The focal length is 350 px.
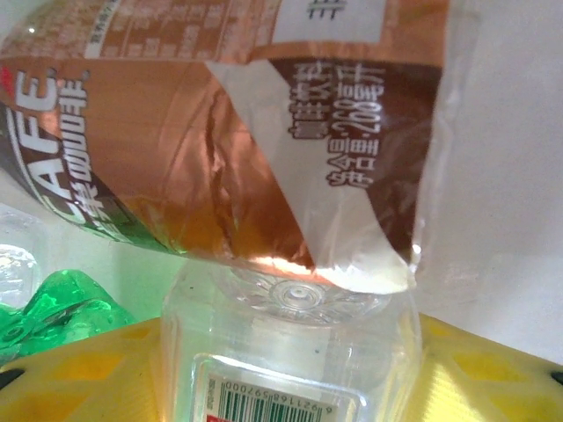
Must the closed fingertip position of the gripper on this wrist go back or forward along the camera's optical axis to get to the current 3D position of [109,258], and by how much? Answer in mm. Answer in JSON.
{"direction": "forward", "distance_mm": 45}

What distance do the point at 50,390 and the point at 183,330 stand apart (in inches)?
0.92

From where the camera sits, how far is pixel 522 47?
86 millimetres

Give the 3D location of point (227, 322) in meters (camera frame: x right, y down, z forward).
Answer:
(-0.010, 0.021, 0.065)

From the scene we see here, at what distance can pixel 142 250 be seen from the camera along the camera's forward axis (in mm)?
134

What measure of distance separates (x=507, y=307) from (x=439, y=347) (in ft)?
0.164

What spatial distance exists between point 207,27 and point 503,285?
10.9 centimetres

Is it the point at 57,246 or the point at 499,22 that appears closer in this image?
the point at 499,22

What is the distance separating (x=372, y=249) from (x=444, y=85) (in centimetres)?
2.3

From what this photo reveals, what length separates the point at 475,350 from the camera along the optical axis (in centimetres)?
7.2

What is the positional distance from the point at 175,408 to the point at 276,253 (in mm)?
44

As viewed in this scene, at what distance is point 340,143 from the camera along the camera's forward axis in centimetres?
4.4

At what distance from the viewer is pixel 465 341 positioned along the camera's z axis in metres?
0.076

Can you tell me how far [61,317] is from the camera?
0.098m

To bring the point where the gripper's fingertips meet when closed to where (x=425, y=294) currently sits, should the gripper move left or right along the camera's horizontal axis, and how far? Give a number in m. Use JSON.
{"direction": "right", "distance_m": 0.046}

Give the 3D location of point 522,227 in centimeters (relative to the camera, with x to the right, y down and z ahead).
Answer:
(7.0, 0.5, 9.9)

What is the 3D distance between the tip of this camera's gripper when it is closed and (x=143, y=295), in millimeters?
73

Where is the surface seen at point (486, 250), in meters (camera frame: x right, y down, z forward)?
(0.062, 0.012, 0.103)

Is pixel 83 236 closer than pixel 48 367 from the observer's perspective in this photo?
No

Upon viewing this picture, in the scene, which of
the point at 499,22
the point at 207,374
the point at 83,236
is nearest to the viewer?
the point at 207,374

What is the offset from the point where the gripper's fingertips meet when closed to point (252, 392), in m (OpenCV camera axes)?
(-0.006, 0.000, -0.030)

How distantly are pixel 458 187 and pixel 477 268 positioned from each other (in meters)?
0.027

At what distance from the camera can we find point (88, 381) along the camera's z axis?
6.1 cm

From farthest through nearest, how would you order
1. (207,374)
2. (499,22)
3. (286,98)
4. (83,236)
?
1. (83,236)
2. (499,22)
3. (207,374)
4. (286,98)

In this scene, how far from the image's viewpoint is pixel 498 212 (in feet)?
0.326

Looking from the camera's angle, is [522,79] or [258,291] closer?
[258,291]

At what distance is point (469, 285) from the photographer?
108 millimetres
